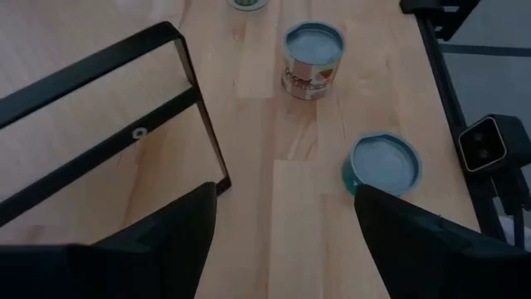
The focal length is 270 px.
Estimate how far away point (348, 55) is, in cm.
34.7
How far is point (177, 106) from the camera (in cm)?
13.3
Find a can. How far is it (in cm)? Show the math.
Pixel: (314, 41)
Edges: (309, 98), (316, 22)
Apparent size = √((316 - 309)² + (98 - 22)²) = 76 px
True size ≈ 8.2 cm
Depth = focal length × true size / apparent size = 270 × 8.2 / 76 = 29.1 cm
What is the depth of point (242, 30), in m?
0.365
